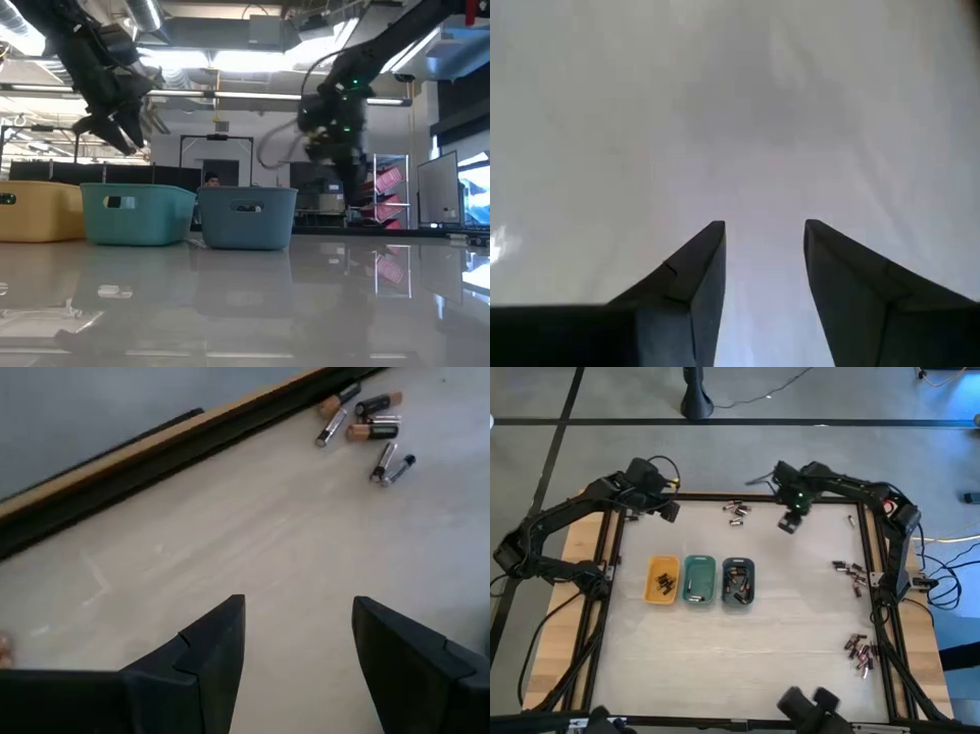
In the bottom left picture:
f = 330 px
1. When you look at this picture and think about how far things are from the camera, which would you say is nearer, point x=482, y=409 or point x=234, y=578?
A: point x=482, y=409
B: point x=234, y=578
B
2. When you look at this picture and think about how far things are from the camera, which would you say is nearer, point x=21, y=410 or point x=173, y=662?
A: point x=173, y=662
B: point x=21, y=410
A
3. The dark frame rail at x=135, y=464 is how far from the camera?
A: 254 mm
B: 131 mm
A
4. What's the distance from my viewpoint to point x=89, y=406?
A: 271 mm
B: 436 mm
A
